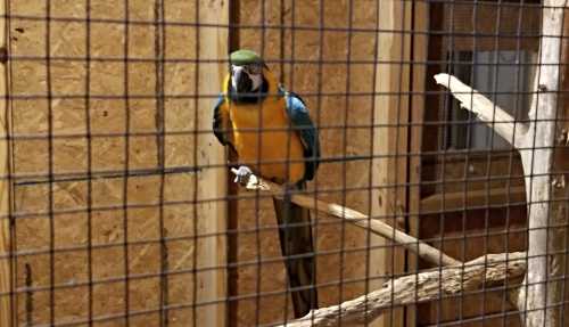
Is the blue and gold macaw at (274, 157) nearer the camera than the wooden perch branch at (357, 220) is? Nope.
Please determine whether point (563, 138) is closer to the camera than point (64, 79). Yep.
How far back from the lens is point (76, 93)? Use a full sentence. Relative to the camera, point (76, 93) sits at a depth of 258 centimeters.
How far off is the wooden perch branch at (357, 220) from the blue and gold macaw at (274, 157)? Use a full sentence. A string stretched from the blue and gold macaw at (274, 157) to the wooden perch branch at (357, 220) would measure 45 centimeters.
